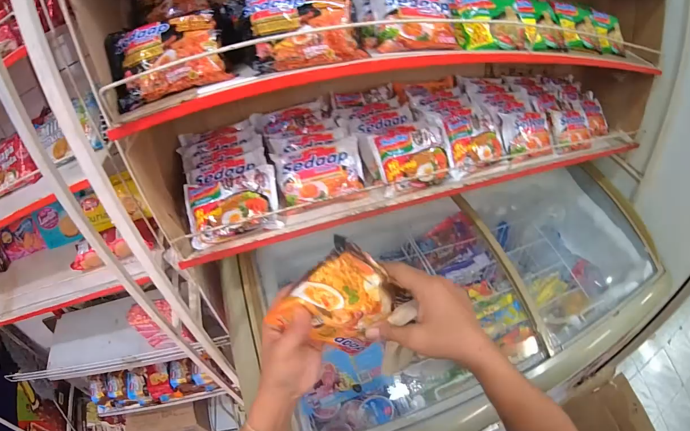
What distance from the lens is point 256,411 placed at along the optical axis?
310mm

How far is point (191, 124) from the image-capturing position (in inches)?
25.12

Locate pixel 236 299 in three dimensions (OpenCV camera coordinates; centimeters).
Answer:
(-21.3, 16.3, 64.6)

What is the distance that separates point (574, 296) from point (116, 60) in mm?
1175

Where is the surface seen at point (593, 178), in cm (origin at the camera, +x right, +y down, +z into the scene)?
(82.2, -14.1, 93.2)

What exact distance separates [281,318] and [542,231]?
965 mm

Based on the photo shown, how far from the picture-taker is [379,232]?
0.998 m

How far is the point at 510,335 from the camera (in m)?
0.791

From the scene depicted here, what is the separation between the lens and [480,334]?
291 mm

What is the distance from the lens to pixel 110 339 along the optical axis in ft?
2.656

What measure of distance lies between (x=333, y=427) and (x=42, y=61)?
0.895 m

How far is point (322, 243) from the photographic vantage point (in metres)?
0.916

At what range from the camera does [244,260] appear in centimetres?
71.7

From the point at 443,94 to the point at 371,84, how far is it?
0.535 ft

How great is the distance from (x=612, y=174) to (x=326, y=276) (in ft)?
3.526

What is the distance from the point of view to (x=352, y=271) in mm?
300

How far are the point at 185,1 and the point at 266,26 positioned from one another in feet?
0.791

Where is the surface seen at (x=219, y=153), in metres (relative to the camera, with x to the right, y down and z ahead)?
(-0.225, -0.115, 0.599)
